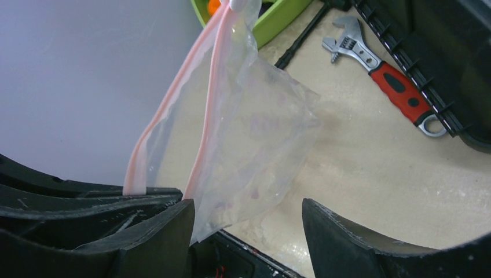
Prompt: teleop check: sideways distance from claw to the red-handled wrench at x=394, y=84 (centimetres)? A rough figure will do. Spell it out.
Response: Right: twenty-one centimetres.

Prompt: How deep is the red-handled wrench at x=394, y=84 relative to the fingertips, in the gripper's pointing direction (centimetres)? A rough figure will do. Spell it out.
Response: Twenty-three centimetres.

